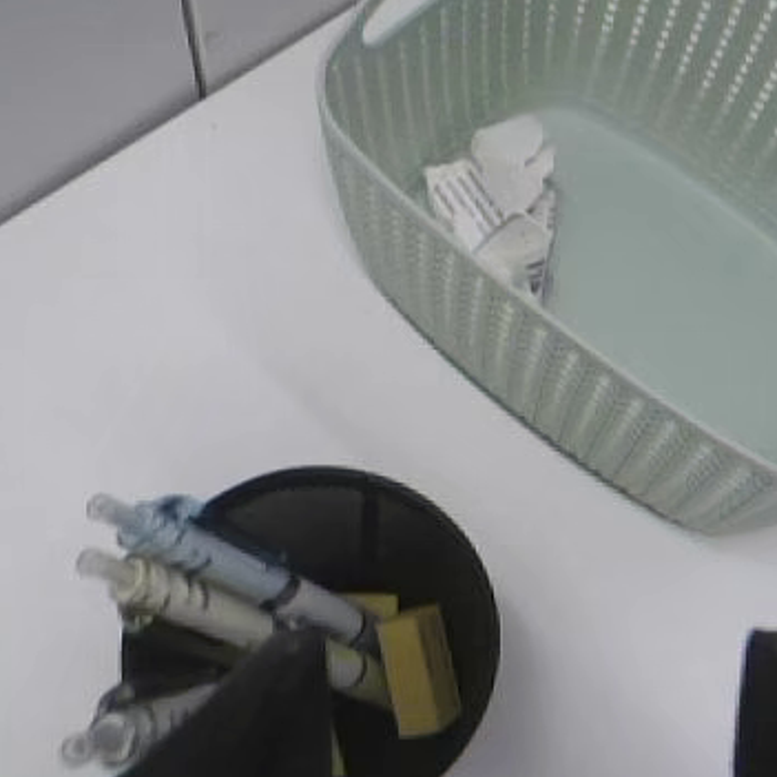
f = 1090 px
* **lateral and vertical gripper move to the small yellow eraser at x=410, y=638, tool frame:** Left 0.028 m, down 0.083 m.
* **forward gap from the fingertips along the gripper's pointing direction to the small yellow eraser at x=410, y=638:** 0.144 m.
